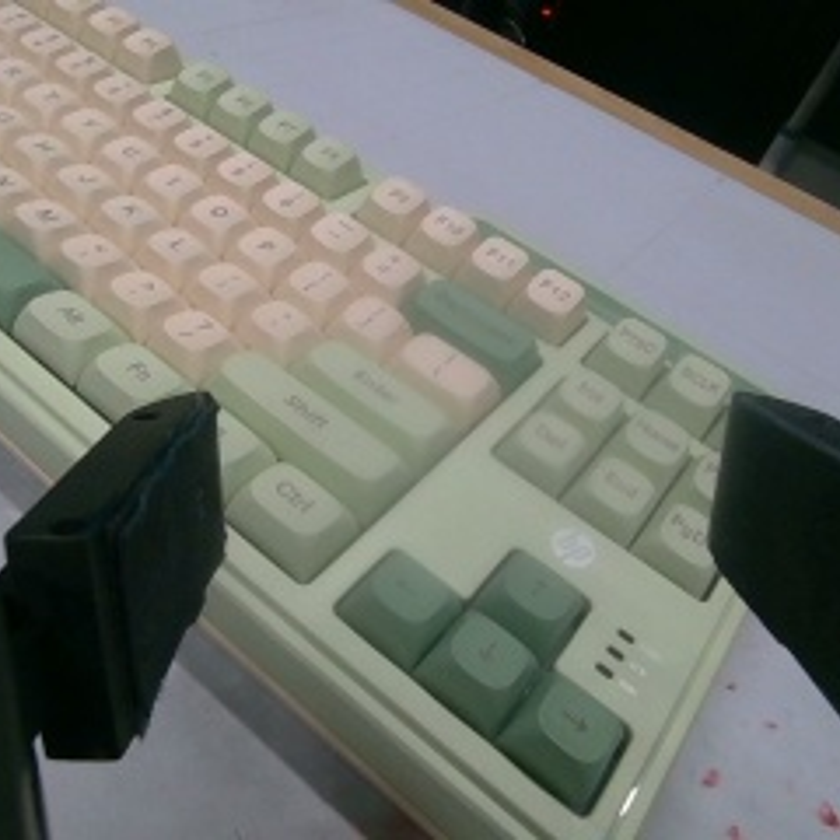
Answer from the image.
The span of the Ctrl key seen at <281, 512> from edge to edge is 0.022 m.
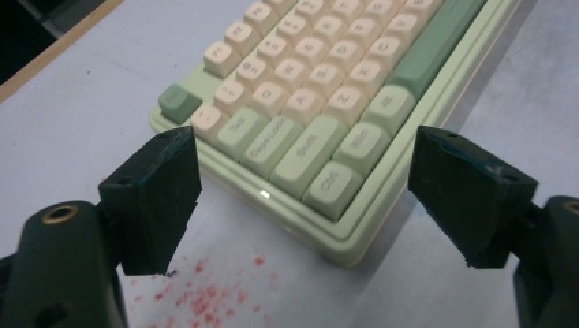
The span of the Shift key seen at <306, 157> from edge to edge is 0.016 m.
